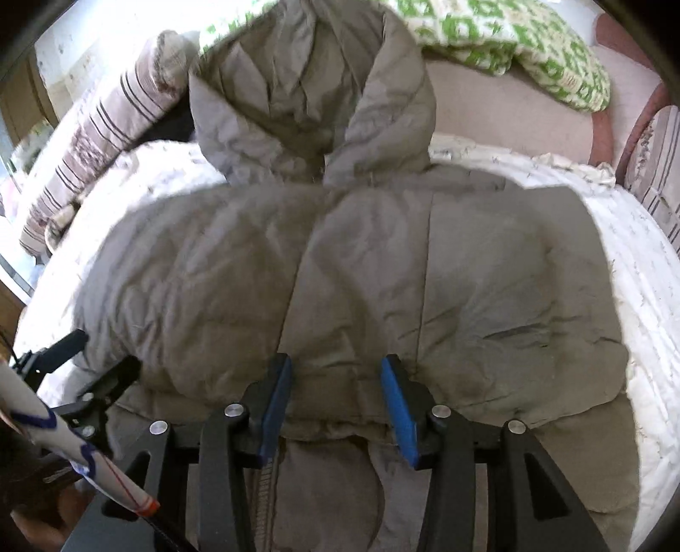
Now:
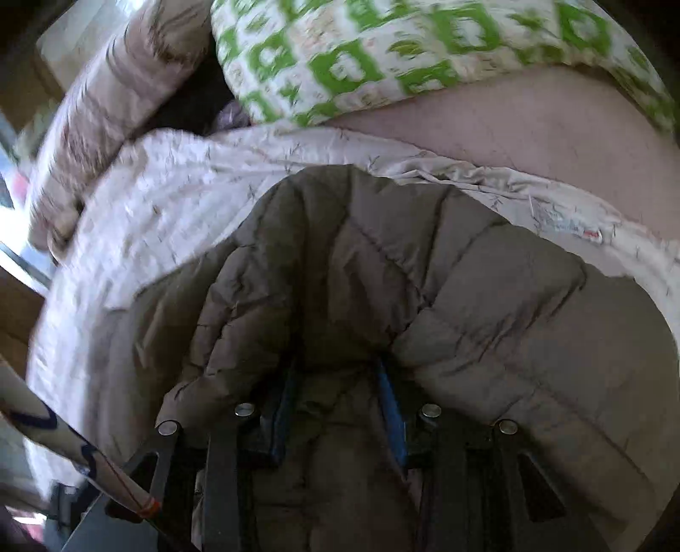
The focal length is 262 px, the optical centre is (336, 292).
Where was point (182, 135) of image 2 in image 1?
[169, 142]
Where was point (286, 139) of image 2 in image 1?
hidden
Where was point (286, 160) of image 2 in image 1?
hidden
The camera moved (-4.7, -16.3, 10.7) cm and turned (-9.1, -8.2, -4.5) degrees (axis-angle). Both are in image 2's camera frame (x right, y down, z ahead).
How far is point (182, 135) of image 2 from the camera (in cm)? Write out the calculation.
Same point in image 1: (169, 142)
Lens distortion: too large to triangulate
Depth ≈ 25.1 cm
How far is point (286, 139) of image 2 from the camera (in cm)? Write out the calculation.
Same point in image 1: hidden, so can't triangulate
Depth ≈ 21.7 cm
